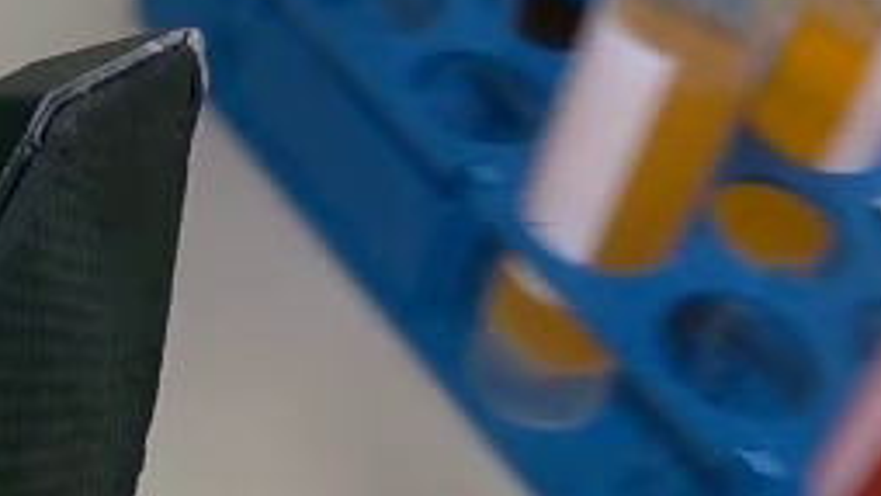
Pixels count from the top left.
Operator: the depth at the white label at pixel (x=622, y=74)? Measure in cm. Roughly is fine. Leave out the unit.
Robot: 22
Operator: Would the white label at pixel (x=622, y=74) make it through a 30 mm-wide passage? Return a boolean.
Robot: True
